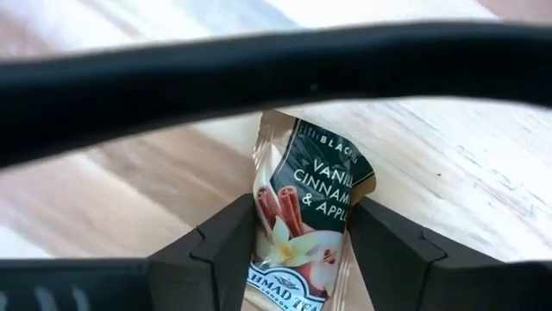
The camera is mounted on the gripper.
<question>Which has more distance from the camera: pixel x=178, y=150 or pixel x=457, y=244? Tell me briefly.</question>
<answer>Of pixel x=457, y=244 and pixel x=178, y=150, the camera is farther from pixel x=178, y=150.</answer>
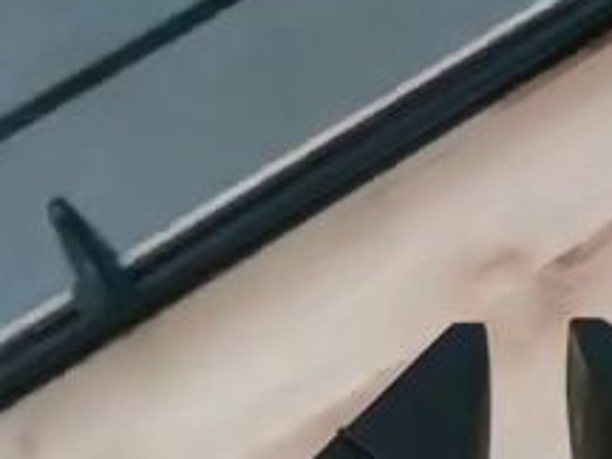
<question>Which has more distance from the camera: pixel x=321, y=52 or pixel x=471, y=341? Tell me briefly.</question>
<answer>Of pixel x=471, y=341 and pixel x=321, y=52, the camera is farther from pixel x=321, y=52.</answer>
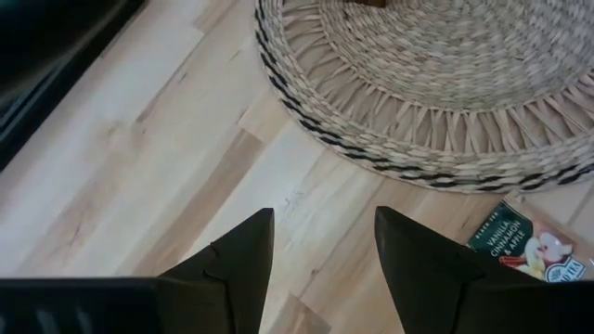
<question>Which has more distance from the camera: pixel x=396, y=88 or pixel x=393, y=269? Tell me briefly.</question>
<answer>Of pixel x=393, y=269 and pixel x=396, y=88, the camera is farther from pixel x=396, y=88.</answer>
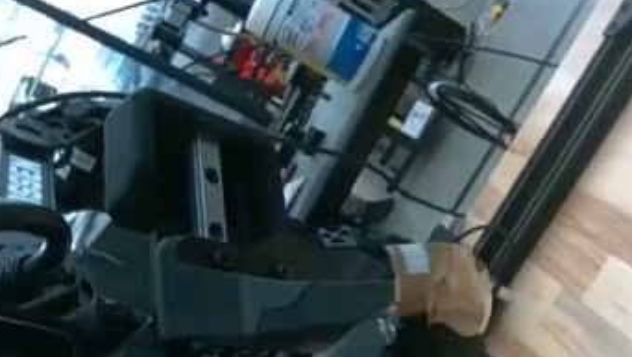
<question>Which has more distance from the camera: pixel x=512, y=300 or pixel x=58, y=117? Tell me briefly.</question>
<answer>Of pixel x=58, y=117 and pixel x=512, y=300, the camera is farther from pixel x=512, y=300.</answer>
